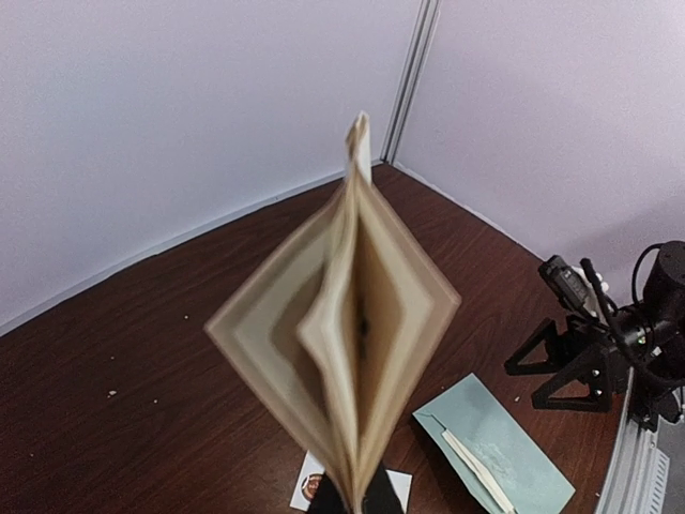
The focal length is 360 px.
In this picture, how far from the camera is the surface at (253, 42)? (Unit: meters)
0.446
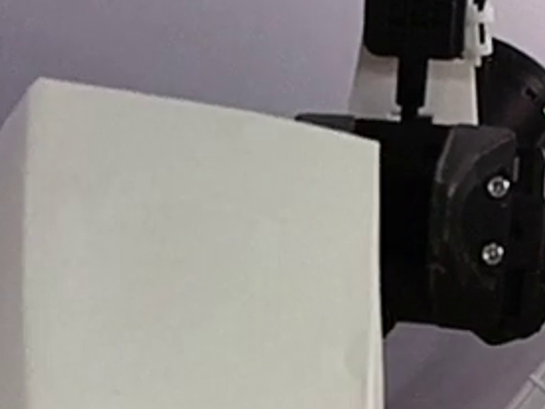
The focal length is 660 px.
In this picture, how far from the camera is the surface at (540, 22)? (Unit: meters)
0.647
